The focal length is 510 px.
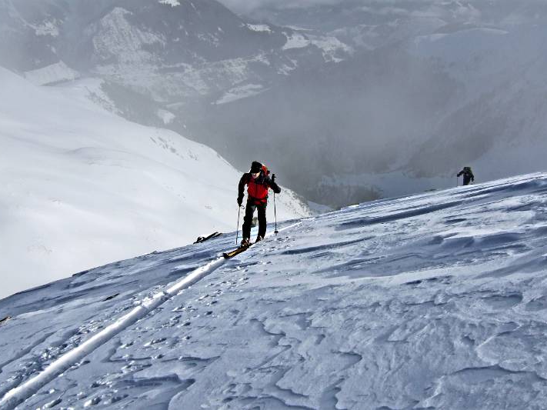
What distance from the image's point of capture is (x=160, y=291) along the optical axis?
722cm

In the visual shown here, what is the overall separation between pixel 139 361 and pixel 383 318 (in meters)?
2.15

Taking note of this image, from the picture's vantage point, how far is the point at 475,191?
13.2 metres

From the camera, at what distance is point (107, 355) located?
4907 mm

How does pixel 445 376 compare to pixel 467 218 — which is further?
pixel 467 218

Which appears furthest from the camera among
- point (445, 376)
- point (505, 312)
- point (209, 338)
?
point (209, 338)

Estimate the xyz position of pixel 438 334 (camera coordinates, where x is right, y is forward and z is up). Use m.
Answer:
(1.16, 3.55, -0.90)

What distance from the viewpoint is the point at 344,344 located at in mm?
3839

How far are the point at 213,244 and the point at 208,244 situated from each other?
1.77ft

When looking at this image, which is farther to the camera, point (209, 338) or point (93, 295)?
point (93, 295)

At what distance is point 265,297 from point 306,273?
106cm

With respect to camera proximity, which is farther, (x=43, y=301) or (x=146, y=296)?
(x=43, y=301)

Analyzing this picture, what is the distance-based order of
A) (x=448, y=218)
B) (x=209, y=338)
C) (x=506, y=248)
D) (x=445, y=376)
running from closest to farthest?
(x=445, y=376) < (x=209, y=338) < (x=506, y=248) < (x=448, y=218)

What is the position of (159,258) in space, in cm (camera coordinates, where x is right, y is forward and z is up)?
(-280, 1262, -133)

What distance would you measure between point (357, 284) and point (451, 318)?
5.56 ft

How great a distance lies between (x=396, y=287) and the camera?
494 centimetres

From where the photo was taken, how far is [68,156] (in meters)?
55.1

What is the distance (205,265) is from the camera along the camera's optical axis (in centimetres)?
873

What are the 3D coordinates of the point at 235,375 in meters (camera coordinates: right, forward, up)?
(-0.28, 3.75, -1.25)

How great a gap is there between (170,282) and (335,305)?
3937 millimetres

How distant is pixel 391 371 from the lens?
322 cm

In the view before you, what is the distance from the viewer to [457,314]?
3.81 meters

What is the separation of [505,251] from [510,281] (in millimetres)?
1229
